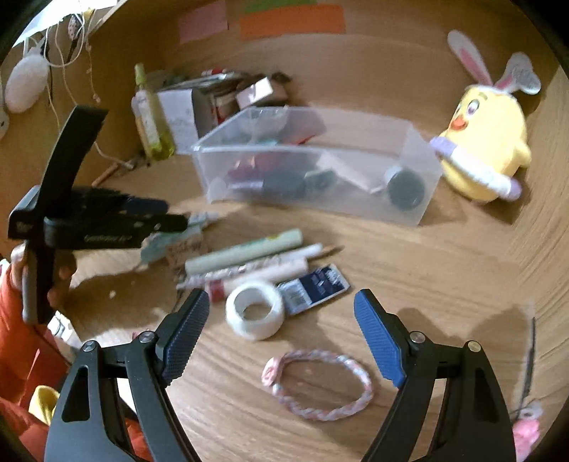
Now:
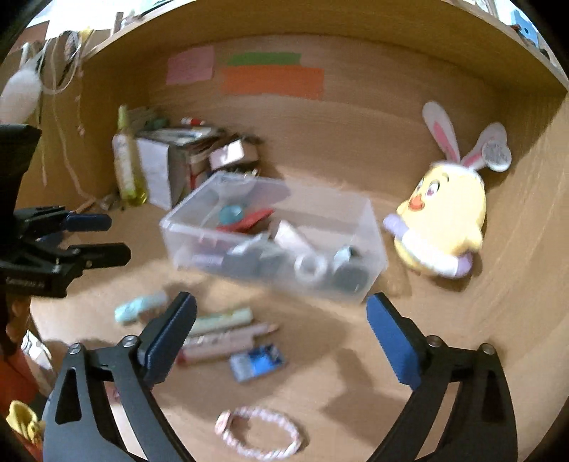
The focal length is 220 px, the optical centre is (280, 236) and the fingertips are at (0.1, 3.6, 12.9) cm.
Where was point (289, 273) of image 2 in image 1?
[337, 194]
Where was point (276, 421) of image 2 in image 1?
[340, 364]
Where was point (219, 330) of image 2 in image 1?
[263, 256]
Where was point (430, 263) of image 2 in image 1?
[483, 180]
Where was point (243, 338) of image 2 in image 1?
[293, 262]
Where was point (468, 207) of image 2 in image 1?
[510, 124]
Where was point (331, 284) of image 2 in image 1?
[385, 204]
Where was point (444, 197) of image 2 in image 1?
[485, 115]
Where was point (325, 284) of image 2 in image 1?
[379, 205]
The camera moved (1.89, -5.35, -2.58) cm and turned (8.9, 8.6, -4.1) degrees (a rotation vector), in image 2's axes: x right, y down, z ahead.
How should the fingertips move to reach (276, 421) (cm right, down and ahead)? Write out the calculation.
Same point in image 1: (340, 364)
Lens distortion: too large to triangulate
Estimated depth ≈ 14.0 cm
Right of the camera ≈ -0.3 cm
Down from the camera ≈ 15.9 cm
Offset = (right, down, depth) − fingertips = (-0.3, 15.9, 14.0) − (0.1, 3.6, 12.9) = (-0.4, 12.3, 1.1) cm
Is that point where the fingertips would close? no
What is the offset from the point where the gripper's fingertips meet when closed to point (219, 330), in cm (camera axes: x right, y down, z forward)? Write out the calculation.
Same point in image 1: (263, 256)
Lens distortion: too large to triangulate
Estimated depth ≈ 20.6 cm
Right of the camera ≈ -6.3 cm
Down from the camera ≈ 9.7 cm
Offset = (right, down, depth) − fingertips = (-6.3, 9.7, 20.6) − (0.1, 3.6, 12.9) = (-6.4, 6.1, 7.7) cm
Is that point where the fingertips would close? no
